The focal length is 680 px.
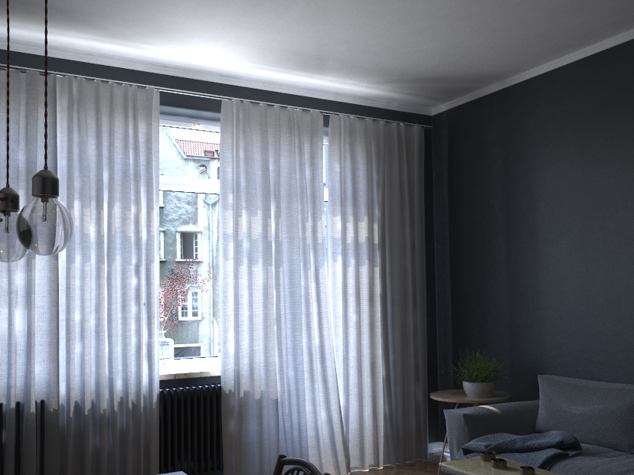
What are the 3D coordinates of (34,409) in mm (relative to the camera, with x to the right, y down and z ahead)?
(-1707, 1043, 4092)

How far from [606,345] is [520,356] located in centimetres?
77

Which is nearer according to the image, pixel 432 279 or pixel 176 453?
pixel 176 453

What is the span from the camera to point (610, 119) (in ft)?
14.6

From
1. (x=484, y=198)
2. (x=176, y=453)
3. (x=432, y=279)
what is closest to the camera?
(x=176, y=453)

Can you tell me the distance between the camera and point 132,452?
4352mm

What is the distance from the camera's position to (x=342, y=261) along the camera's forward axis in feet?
17.2

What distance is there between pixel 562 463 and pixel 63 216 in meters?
3.20

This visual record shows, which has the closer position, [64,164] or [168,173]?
[64,164]

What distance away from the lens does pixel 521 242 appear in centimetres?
508

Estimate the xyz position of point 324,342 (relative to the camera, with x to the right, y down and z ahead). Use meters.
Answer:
(0.05, 0.79, 5.05)

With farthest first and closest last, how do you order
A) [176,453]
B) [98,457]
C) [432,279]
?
[432,279], [176,453], [98,457]

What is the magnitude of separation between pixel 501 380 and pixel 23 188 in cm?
343

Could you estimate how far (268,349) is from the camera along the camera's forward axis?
191 inches

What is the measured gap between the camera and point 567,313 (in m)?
4.68

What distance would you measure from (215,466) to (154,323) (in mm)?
1097

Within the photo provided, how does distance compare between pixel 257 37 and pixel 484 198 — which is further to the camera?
pixel 484 198

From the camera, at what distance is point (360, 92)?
5558 millimetres

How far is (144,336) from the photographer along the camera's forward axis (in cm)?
449

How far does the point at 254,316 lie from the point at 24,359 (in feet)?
4.96

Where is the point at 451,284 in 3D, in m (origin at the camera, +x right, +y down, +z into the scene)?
(1.15, 0.40, 5.76)

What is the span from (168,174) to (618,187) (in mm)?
3126

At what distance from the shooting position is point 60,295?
424cm
